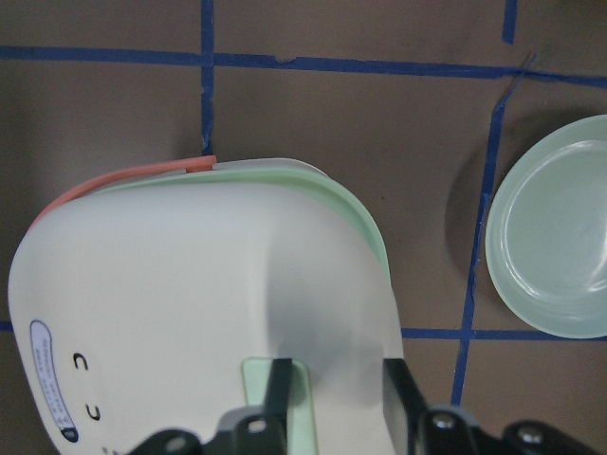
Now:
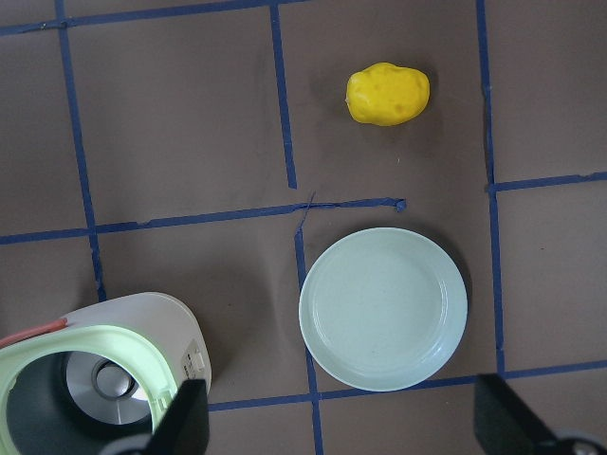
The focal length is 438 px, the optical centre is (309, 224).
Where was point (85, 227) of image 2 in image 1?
[199, 52]
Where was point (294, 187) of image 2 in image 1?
[509, 41]
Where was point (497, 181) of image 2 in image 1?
out of view
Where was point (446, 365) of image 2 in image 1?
out of view
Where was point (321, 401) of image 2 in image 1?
[473, 341]
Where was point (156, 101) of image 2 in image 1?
out of view
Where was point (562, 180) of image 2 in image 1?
out of view
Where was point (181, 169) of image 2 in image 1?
out of view
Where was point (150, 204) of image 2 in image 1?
[299, 32]
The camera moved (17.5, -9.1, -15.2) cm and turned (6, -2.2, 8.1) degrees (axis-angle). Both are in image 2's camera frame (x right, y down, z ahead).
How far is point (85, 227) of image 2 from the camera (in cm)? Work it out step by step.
In image 1: (199, 52)
Lens distortion: small
Without the rotation = (199, 52) rotated by (-6, 2.2, -8.1) degrees = (201, 119)
Disparity in x = 201 - 85 = 116 px
Pixels from centre = 201 - 309 = -108 px
Depth = (focal length · move right - pixels from centre · move ahead) / disparity = (438 · 17.5 - (-108) · (-15.2)) / 116 = (7665 - 1641.6) / 116 = 6023.4 / 116 = 51.9 cm
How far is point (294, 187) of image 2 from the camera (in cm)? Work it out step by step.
In image 1: (509, 41)
Lens distortion: small
Without the rotation = (509, 41) rotated by (-6, 2.2, -8.1) degrees = (497, 64)
Disparity in x = 497 - 294 = 203 px
Pixels from centre = 497 - 309 = 188 px
Depth = (focal length · move right - pixels from centre · move ahead) / disparity = (438 · 17.5 - 188 · (-15.2)) / 203 = (7665 - (-2857.6)) / 203 = 10522.6 / 203 = 51.8 cm
